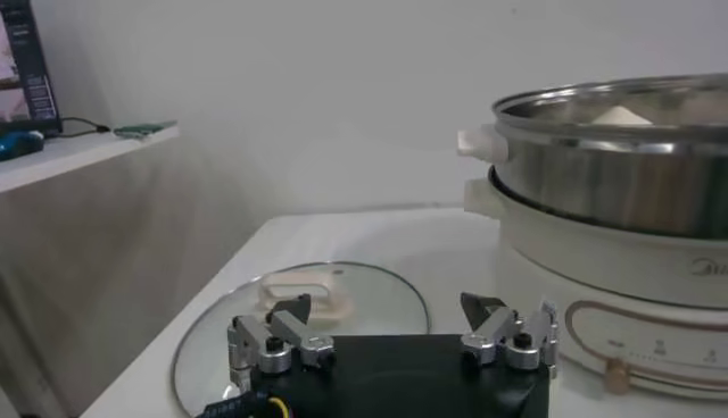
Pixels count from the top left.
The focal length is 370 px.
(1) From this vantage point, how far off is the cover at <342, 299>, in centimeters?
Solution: about 42.1 centimeters
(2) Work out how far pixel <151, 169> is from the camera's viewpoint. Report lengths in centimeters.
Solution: about 77.8 centimeters
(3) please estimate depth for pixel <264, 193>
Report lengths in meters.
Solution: about 0.762 meters
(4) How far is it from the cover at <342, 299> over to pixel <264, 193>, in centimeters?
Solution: about 41.0 centimeters
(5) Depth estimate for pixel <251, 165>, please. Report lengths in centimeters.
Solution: about 74.3 centimeters
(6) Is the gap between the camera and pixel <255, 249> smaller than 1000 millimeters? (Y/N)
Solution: Y
